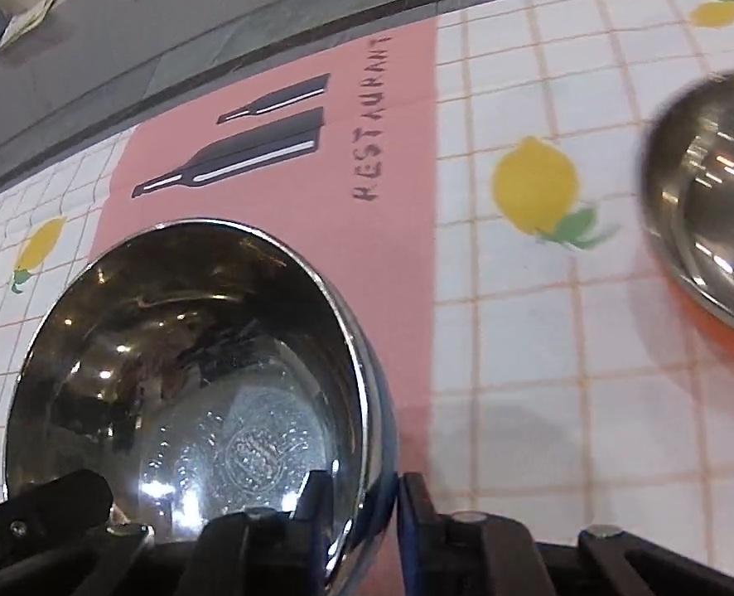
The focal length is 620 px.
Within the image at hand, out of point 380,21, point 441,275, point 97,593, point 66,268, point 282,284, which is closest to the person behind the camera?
point 97,593

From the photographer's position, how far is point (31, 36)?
1.505 metres

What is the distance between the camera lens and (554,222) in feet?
1.010

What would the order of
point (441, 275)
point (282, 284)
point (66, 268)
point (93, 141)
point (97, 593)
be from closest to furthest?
point (97, 593) → point (282, 284) → point (441, 275) → point (66, 268) → point (93, 141)

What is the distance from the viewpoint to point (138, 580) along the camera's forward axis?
0.076 m

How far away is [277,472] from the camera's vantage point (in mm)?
172

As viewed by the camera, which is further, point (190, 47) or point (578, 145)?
point (190, 47)

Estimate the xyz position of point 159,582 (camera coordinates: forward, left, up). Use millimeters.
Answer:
(80, 30, -41)

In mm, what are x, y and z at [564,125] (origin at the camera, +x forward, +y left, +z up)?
(336, -113, 100)

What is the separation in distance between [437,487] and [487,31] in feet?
1.023

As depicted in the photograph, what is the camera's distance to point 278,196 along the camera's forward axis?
0.405 m

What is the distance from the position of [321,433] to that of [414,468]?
117 millimetres

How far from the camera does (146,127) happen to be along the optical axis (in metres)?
0.542

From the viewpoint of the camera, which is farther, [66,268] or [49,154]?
[49,154]

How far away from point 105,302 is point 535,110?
275 millimetres

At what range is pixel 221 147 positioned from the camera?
0.463 m

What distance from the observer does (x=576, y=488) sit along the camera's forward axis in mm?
240

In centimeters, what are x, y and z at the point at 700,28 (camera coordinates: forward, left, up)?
(33.1, -21.2, 17.6)

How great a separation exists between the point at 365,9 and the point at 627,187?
112.6cm

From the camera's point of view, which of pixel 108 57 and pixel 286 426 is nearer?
pixel 286 426

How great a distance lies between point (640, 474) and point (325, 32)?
1.241m

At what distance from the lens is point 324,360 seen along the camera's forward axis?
171 mm
